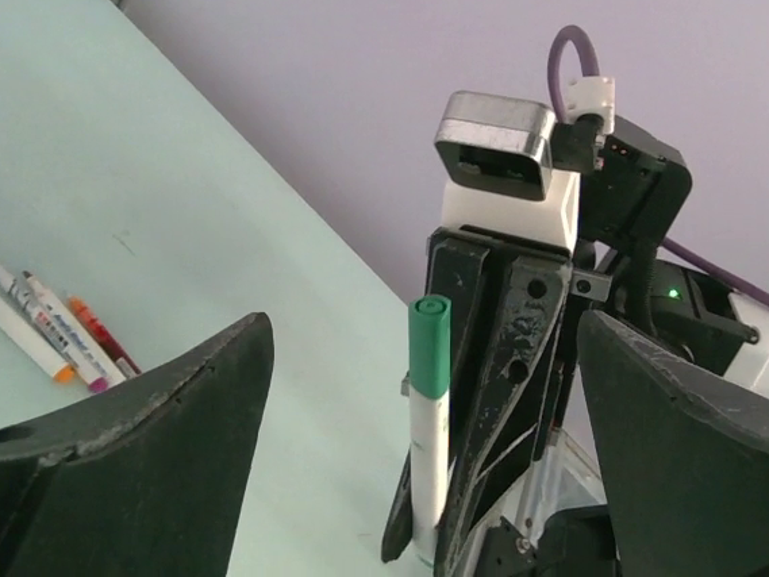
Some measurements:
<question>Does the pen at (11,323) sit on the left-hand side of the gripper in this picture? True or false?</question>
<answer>true</answer>
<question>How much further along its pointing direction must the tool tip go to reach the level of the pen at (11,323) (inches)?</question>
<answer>4.8</answer>
